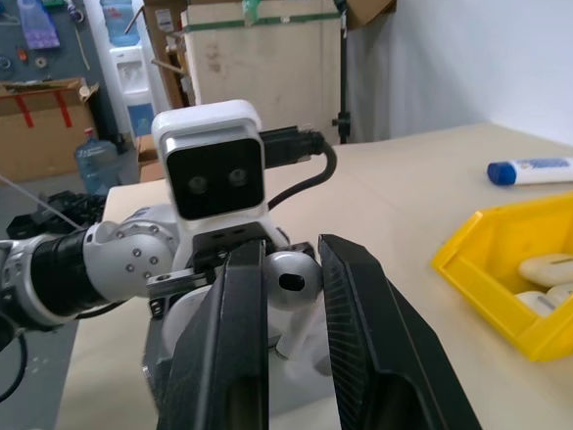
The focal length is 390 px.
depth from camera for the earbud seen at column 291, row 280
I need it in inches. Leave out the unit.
4

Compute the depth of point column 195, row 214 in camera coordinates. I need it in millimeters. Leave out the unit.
166

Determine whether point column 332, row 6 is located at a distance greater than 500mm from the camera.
yep

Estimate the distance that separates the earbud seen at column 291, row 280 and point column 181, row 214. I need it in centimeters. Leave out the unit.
8

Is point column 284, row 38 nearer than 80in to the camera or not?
yep

